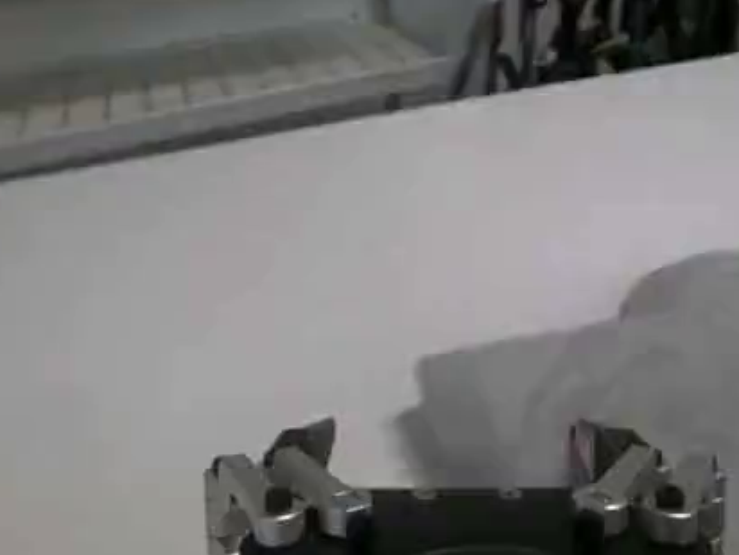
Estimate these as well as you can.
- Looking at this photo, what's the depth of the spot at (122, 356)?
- ~13.5 in
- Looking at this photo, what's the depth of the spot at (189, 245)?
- ~17.3 in
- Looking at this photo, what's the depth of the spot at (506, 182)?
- ~18.5 in
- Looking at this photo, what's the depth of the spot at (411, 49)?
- ~42.2 in
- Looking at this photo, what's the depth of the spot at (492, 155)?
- ~20.2 in
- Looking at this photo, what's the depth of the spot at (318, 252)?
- ~16.3 in
